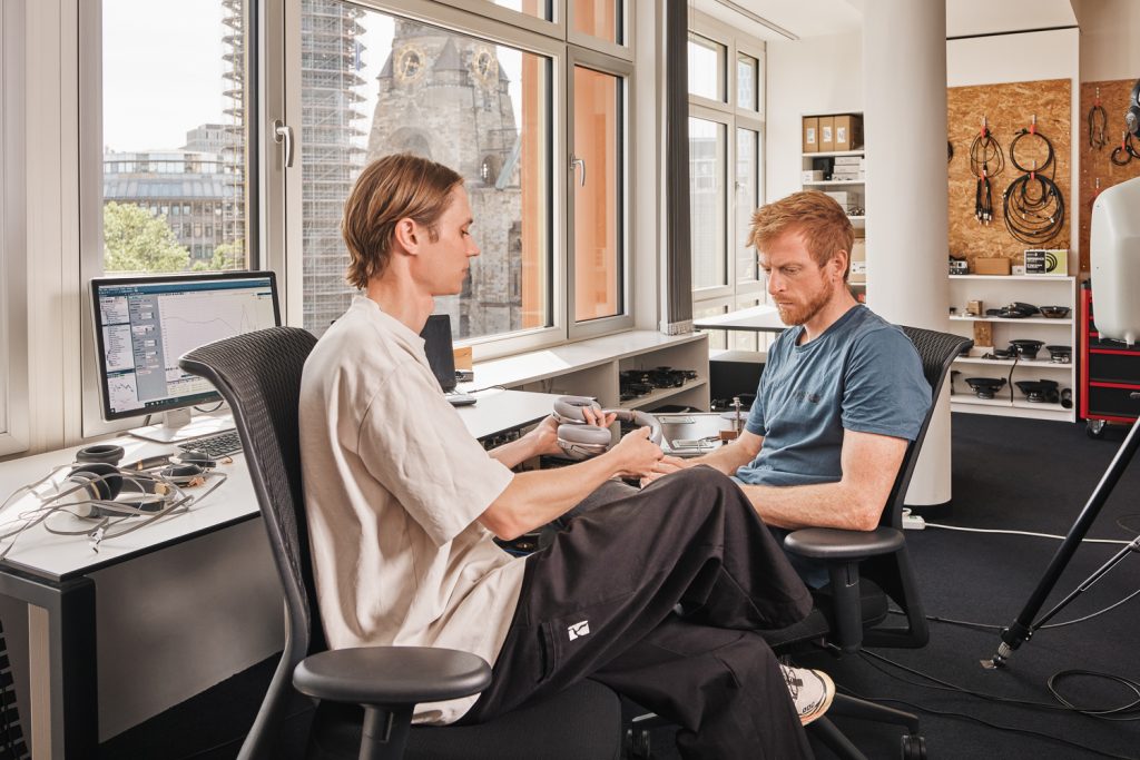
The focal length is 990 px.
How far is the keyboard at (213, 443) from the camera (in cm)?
250.2
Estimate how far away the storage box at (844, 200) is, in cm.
768.9
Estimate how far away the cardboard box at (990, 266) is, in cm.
694.9
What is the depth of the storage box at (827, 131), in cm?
762.5
